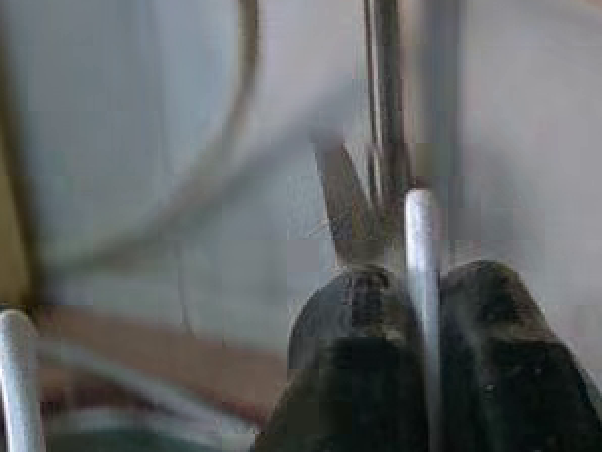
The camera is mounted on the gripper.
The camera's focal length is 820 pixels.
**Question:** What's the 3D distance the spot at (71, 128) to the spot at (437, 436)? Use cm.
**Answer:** ~51.0 cm.

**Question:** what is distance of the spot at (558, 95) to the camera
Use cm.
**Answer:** ~39.3 cm.

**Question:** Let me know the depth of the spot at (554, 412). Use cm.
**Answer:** ~6.3 cm.

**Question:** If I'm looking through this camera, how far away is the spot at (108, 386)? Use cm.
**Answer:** ~49.9 cm.

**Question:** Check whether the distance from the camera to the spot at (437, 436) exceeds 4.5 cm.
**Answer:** Yes.

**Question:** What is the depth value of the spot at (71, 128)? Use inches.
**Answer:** ~21.7 in.

